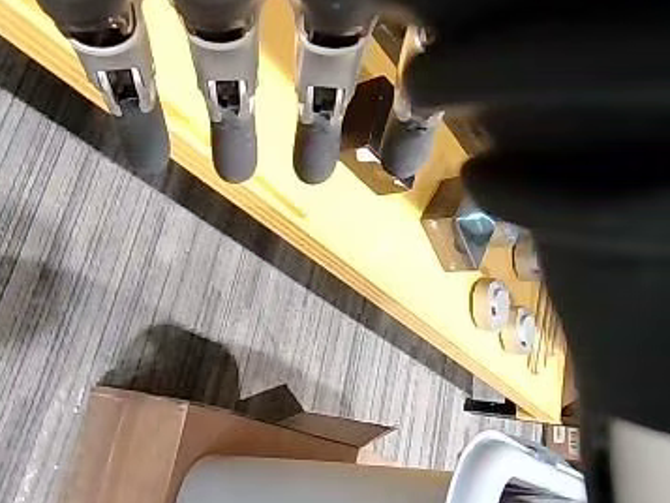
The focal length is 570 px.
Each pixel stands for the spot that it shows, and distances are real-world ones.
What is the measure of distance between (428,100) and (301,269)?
0.845 m

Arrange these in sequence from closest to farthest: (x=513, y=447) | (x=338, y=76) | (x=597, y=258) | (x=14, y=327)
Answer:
(x=597, y=258), (x=338, y=76), (x=513, y=447), (x=14, y=327)

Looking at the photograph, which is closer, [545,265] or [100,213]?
[545,265]

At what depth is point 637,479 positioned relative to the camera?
61 millimetres

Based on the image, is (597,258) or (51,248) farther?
(51,248)

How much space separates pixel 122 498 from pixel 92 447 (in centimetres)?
7.2

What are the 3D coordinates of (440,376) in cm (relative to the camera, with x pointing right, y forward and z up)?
(22.9, 127.9, -27.9)

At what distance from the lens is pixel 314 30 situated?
0.382 ft

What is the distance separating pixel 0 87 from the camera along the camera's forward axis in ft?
1.738

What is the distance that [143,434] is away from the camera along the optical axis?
0.527 meters

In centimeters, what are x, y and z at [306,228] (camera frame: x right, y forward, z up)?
(-3.4, 65.3, 2.7)

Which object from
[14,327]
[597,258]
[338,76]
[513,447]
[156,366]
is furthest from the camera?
[156,366]

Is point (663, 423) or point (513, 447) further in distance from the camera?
point (513, 447)

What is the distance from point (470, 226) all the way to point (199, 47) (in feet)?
2.528

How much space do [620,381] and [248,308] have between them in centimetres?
76.1

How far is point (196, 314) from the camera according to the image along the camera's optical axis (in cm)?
71.8

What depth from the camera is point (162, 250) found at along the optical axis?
26.69 inches

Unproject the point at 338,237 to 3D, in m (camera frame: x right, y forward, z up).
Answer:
(0.003, 0.695, 0.017)

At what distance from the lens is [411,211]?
82.2 cm

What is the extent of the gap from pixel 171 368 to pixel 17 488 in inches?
8.58

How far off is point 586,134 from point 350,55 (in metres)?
0.082

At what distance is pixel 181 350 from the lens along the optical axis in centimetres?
69.3

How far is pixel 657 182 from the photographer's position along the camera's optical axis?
52 millimetres
